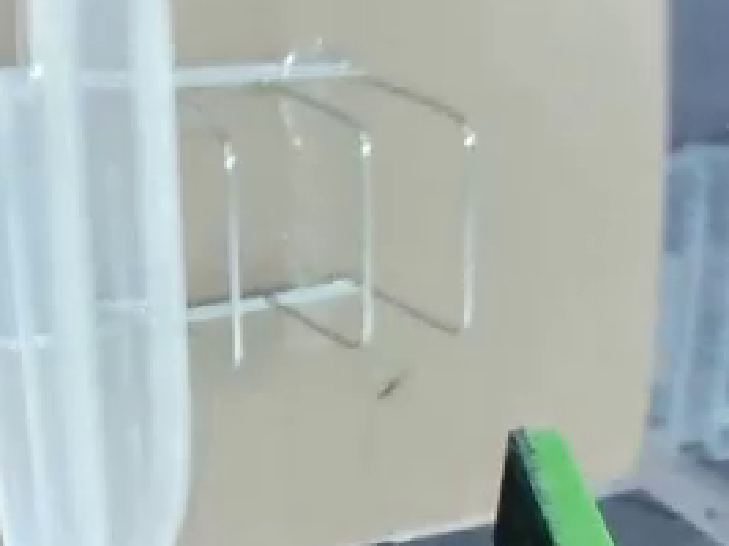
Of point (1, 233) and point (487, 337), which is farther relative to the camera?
point (487, 337)

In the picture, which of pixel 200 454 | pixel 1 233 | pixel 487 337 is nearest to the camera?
pixel 1 233

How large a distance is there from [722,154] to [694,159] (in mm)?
48

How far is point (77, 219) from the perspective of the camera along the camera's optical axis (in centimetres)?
18.3

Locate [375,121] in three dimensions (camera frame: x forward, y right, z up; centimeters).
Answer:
(38.2, 0.5, 5.8)

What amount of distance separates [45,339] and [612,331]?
328 mm

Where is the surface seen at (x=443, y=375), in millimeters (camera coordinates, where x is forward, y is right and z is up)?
(426, 34, -44)

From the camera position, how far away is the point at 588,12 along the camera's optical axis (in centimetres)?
41.2

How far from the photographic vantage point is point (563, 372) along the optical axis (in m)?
0.453

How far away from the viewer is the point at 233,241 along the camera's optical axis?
36.9 cm

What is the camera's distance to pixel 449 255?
1.350ft

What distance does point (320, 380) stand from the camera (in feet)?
1.316

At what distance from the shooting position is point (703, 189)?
1.575 m

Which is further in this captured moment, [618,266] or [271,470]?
[618,266]

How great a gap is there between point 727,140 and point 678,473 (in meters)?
0.995

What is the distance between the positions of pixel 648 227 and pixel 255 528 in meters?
0.223

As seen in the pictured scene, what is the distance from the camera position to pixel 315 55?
1.200 feet

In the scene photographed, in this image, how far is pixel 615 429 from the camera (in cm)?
47.7

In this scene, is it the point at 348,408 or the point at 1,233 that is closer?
the point at 1,233

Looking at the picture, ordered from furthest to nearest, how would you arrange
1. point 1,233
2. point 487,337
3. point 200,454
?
point 487,337 > point 200,454 > point 1,233

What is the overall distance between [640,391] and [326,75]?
229 millimetres

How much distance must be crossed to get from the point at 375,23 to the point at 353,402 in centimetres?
15.3

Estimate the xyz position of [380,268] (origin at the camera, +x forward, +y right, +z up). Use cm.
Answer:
(39.9, 0.7, 0.2)
